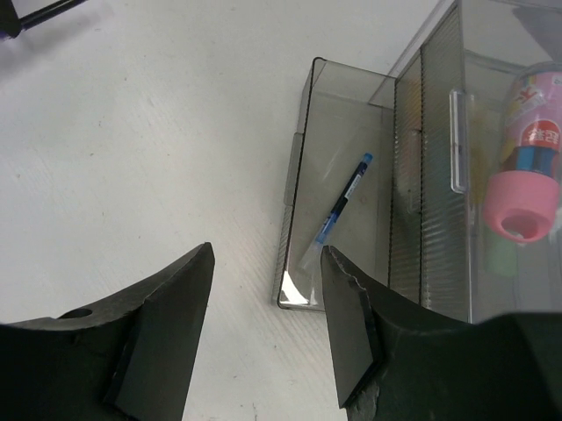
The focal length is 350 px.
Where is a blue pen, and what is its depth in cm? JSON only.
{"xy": [309, 259], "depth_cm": 33.9}
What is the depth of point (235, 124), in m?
0.362
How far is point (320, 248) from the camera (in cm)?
34.4
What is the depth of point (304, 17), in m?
0.410
